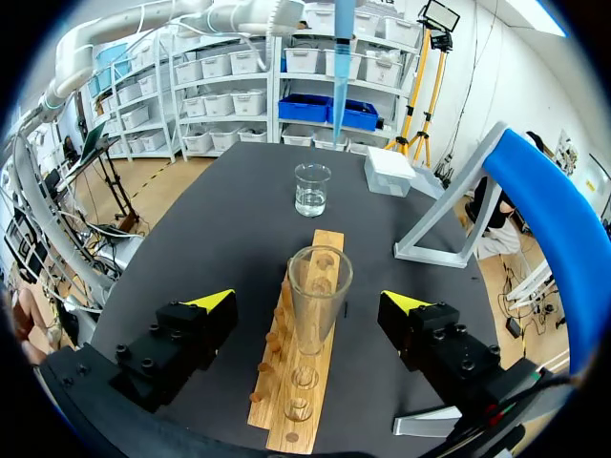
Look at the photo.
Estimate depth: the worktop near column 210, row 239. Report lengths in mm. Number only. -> 324
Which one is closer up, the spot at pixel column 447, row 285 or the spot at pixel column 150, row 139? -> spot at pixel column 447, row 285
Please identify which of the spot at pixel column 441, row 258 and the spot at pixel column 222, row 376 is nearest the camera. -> spot at pixel column 222, row 376
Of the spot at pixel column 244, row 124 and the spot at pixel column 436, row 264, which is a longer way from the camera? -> spot at pixel column 244, row 124
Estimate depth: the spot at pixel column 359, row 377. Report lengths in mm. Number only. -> 185
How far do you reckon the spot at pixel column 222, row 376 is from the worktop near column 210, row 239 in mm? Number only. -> 228
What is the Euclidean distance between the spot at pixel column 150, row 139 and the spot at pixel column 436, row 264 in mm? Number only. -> 3172
